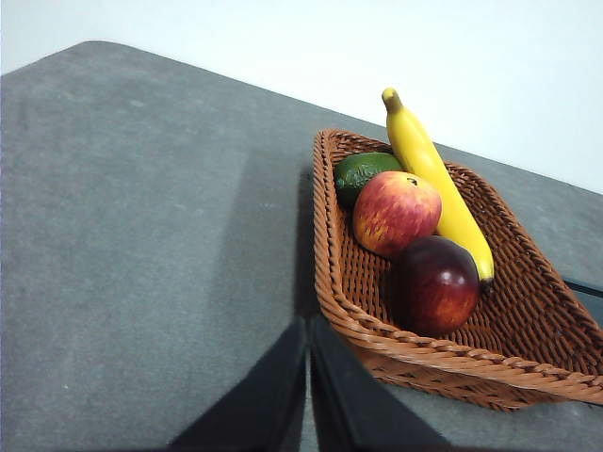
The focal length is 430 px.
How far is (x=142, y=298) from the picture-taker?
26.5 centimetres

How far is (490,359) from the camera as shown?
0.733ft

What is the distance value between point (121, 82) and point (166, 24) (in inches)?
6.60

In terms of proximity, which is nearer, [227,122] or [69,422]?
[69,422]

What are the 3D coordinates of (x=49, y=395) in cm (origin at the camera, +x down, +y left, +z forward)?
(7.9, 12.1, 20.0)

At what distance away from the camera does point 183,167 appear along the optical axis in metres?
0.412

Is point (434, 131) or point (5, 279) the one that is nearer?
point (5, 279)

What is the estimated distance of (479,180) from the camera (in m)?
0.458

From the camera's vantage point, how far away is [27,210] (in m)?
0.296

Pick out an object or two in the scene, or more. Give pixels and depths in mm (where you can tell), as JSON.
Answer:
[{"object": "brown wicker basket", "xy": [415, 353], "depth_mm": 213}, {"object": "banana", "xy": [435, 179]}, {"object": "red-yellow apple", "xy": [396, 213], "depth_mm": 333}, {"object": "plum", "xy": [437, 284], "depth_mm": 271}, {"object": "green fruit", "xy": [364, 173], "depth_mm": 394}]

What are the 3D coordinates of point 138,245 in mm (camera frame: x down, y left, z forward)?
(13, 120, 302)

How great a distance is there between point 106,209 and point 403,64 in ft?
1.742

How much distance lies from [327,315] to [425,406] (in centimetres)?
10.2

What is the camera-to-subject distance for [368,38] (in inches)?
25.98

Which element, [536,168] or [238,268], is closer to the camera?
[238,268]

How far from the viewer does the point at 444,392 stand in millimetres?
263

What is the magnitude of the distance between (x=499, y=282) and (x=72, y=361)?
31.4cm

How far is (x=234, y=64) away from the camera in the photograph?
680 millimetres
